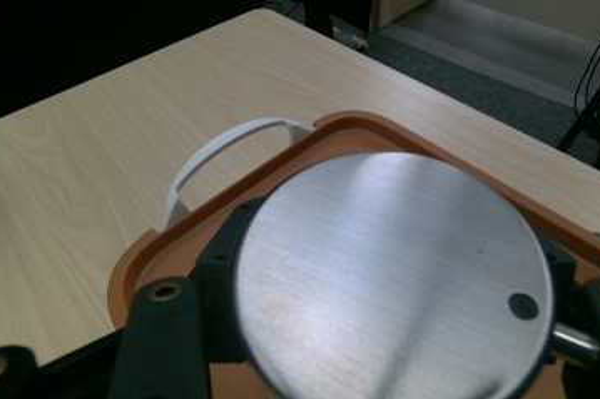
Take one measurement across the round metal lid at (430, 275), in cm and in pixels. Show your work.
True span ≈ 5.8 cm
Edge pixels: (236, 275), (547, 275)
Span in the image = 547 - 236 = 311 px
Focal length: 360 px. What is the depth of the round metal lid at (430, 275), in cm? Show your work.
Distance = focal length × true span / span in the image = 360 × 5.8 / 311 = 6.7 cm
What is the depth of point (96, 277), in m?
0.278
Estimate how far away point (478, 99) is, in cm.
140.8
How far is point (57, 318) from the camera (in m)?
0.260
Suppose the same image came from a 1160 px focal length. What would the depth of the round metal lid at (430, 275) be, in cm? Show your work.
Distance = focal length × true span / span in the image = 1160 × 5.8 / 311 = 21.6 cm
